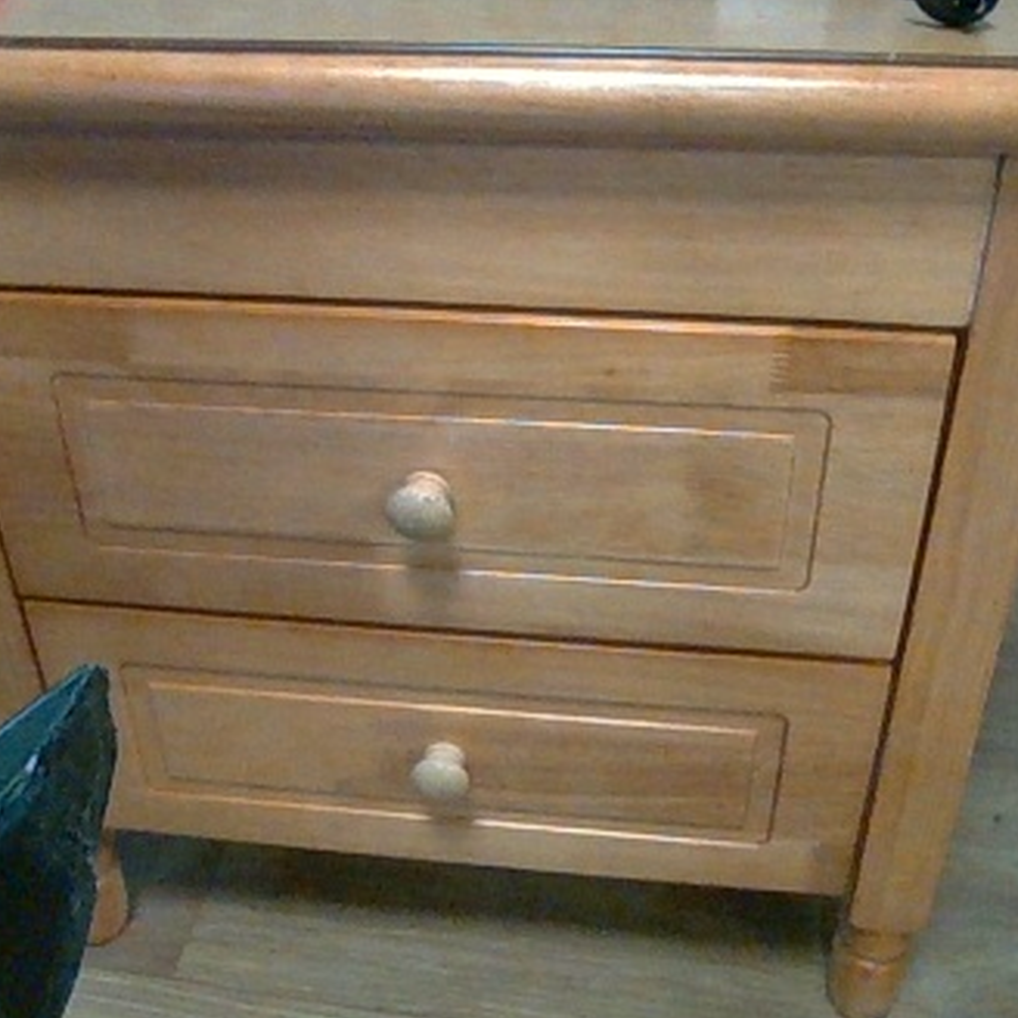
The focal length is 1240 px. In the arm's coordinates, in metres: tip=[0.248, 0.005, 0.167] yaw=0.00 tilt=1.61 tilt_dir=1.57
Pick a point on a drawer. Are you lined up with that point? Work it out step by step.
Drawer: at (221, 476)
Where the gripper would land if lowered vertically: below the image
Error right in the image ~ -0.126 m
Error up in the image ~ 0.354 m
Image right, in the arm's axes = (cos(yaw), sin(yaw)) = (cos(0.00), sin(0.00)) = (1.000, 0.000)
Image up, in the arm's axes = (-sin(yaw), cos(yaw)) = (0.000, 1.000)
Move = error right * image right + error up * image up = -0.126 * (1.000, 0.000) + 0.354 * (0.000, 1.000) = (-0.126, 0.354) m
Target = tip + move = (0.248, 0.005) + (-0.126, 0.354) = (0.122, 0.359) m
Length of the move = sqrt((-0.126)**2 + 0.354**2) = 0.376 m
Lined up (within 0.02 m)? 0.376 >= 0.02, so no
